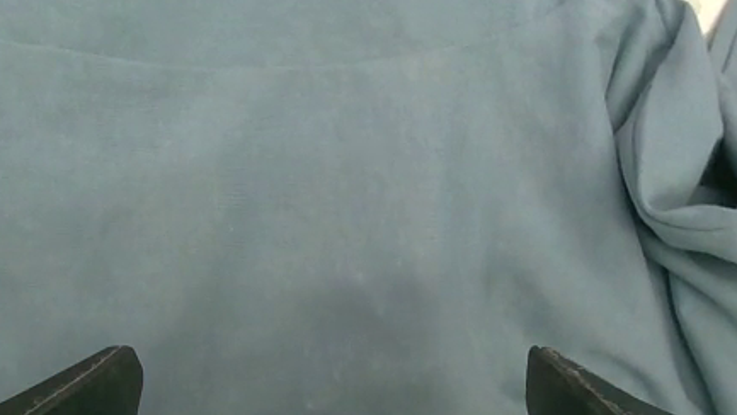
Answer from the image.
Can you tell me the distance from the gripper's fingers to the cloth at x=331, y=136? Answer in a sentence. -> The straight-line distance between the gripper tips and the cloth at x=331, y=136 is 8.3 cm.
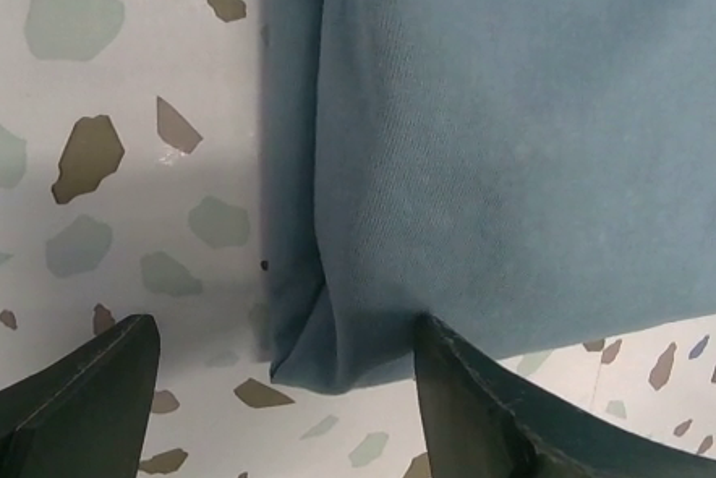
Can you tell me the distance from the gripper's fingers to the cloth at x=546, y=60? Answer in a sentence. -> The straight-line distance between the gripper tips and the cloth is 9.0 cm.
